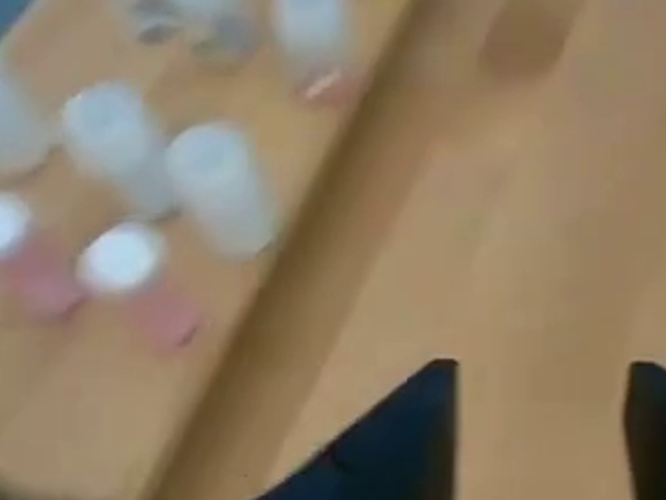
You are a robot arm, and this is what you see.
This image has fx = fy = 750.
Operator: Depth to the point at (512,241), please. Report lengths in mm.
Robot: 402 mm
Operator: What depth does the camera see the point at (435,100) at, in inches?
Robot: 18.0 in
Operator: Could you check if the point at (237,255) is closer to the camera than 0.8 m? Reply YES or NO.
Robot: YES
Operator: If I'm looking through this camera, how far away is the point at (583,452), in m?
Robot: 0.341 m
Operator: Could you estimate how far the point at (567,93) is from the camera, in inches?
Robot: 17.6 in
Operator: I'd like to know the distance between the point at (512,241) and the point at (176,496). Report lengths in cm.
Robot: 21.0 cm
